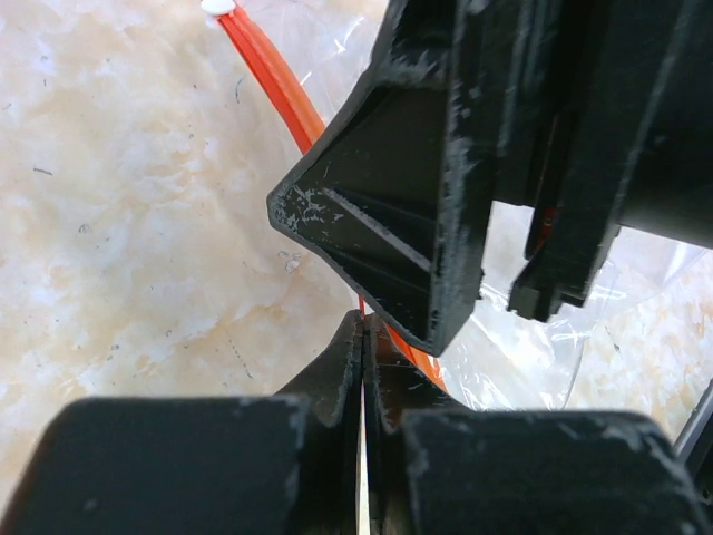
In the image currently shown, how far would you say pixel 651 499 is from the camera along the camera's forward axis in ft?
0.10

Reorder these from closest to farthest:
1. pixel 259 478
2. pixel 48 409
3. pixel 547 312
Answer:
1. pixel 259 478
2. pixel 547 312
3. pixel 48 409

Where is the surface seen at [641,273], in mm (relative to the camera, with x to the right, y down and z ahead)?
(221, 4, 342)

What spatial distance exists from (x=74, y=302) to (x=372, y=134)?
159 millimetres

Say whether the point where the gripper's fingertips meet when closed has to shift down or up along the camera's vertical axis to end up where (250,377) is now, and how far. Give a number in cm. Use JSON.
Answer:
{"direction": "down", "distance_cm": 3.3}

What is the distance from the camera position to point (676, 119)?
0.08m

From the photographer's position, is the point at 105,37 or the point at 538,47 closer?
the point at 538,47

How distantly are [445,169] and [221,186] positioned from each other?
0.17 meters

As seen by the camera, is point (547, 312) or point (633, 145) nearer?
point (633, 145)

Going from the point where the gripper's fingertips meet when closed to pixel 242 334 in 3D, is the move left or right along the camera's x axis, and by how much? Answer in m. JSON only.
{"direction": "left", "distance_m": 0.059}

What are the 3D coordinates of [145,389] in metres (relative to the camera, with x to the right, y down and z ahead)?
(-0.096, 0.053, 0.191)

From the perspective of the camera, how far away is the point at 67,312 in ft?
0.61

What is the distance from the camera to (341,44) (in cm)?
27.2

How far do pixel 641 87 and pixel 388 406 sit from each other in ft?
0.22

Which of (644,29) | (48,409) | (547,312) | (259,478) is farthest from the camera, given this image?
(48,409)

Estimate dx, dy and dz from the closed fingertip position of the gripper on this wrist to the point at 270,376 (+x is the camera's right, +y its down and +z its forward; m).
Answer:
(-0.046, 0.034, 0.064)

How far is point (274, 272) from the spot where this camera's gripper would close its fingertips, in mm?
90

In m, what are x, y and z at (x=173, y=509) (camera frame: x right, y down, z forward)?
(-0.013, 0.016, 0.029)

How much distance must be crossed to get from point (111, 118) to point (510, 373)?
0.860ft

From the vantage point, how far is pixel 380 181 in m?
0.11

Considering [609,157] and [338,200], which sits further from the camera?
[338,200]

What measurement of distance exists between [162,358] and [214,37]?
0.17 m

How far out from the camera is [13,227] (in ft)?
0.60

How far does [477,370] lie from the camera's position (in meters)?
0.26

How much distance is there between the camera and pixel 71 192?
0.639 ft

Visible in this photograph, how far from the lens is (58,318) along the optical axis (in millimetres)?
183

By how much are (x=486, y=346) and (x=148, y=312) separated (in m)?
0.19
